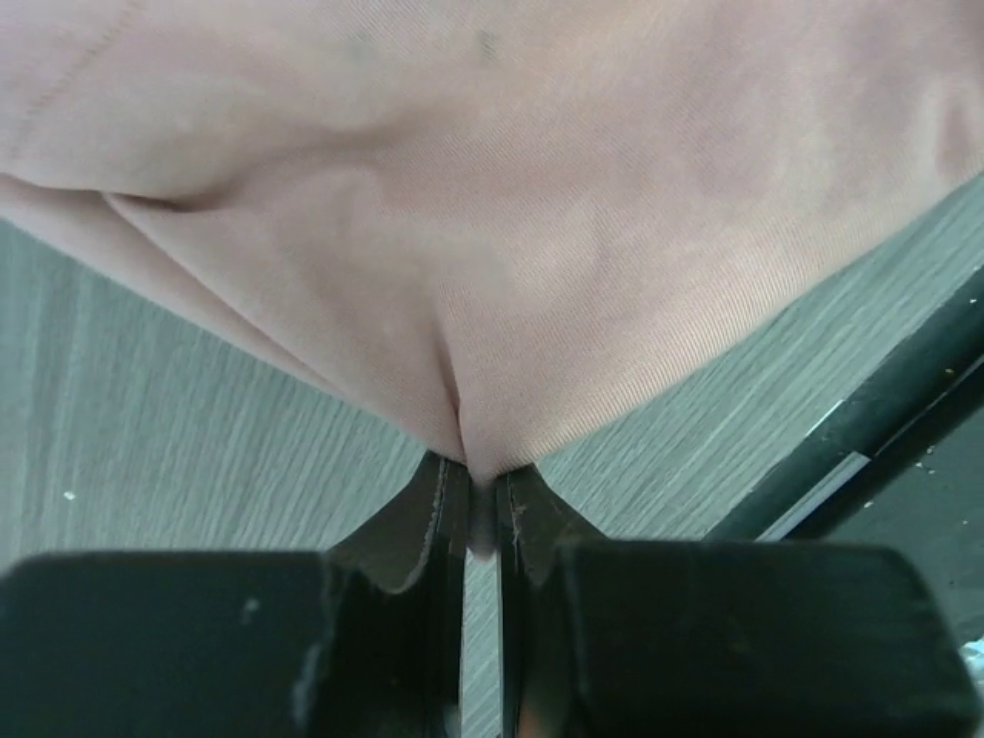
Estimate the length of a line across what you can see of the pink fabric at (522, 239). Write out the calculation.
True size ~ 20.8 cm
Edges: (43, 239), (883, 239)
Size in the image = 883 - 43 = 840 px
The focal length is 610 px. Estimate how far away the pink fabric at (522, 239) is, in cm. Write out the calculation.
Distance from the camera = focal length * true size / size in the image = 610 * 20.8 / 840 = 15.1 cm
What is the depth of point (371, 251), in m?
0.141
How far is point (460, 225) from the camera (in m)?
0.138
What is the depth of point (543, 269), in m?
0.141
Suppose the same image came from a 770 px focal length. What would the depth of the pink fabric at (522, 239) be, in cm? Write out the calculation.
Distance from the camera = focal length * true size / size in the image = 770 * 20.8 / 840 = 19.1 cm
